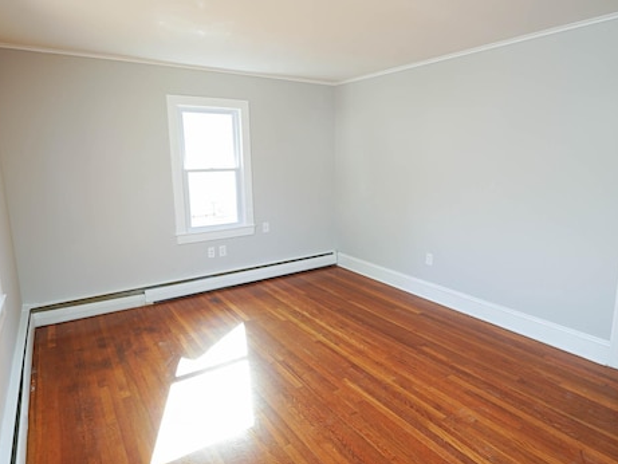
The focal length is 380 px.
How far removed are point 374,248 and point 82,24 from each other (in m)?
3.54

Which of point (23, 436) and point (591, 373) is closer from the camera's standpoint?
point (23, 436)

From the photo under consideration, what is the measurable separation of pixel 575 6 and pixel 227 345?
11.3 ft

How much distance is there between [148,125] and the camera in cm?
389

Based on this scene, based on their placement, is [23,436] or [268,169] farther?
[268,169]

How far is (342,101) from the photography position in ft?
16.0

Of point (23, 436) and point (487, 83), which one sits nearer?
point (23, 436)

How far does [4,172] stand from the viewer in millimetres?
3372

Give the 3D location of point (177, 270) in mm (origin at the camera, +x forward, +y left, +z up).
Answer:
(4299, 1434, -415)

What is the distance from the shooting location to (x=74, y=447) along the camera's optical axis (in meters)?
2.16

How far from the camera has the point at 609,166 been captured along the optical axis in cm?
253

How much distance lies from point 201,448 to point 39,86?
10.7ft

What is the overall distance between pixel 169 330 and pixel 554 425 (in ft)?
9.80

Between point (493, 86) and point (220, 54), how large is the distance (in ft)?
8.02

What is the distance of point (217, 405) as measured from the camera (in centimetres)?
245

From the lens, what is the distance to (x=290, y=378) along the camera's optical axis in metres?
2.71

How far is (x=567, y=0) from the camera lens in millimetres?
2155

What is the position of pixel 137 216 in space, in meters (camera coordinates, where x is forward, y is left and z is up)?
(3.99, 1.74, 0.16)

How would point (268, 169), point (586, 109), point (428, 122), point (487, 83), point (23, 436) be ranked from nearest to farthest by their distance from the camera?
point (23, 436) < point (586, 109) < point (487, 83) < point (428, 122) < point (268, 169)

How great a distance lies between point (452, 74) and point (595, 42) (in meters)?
1.17

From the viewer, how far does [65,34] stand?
2970 mm

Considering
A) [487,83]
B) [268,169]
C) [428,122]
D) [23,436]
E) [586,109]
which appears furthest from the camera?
[268,169]

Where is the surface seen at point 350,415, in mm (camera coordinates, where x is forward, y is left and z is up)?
(2313, -257, -1101)
